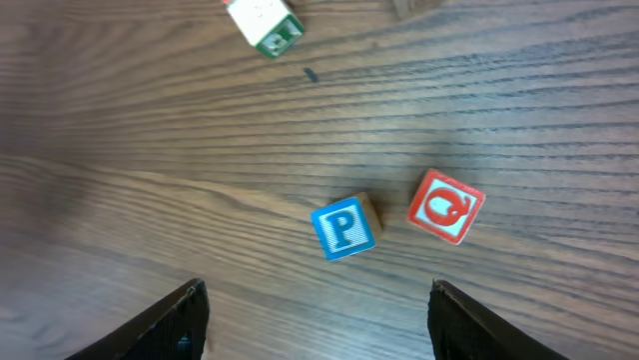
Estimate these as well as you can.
how far is it pixel (330, 286) to pixel (20, 190)
I need it in centimetres. No need to be exact.

32 cm

Give me the range from the camera to pixel (330, 286). I need it in centimetres. No need to be exact.

22 cm

Work out how far pixel (323, 174) is from the camera's viewpoint. I need it in centimetres. No need to be exact.

21 cm

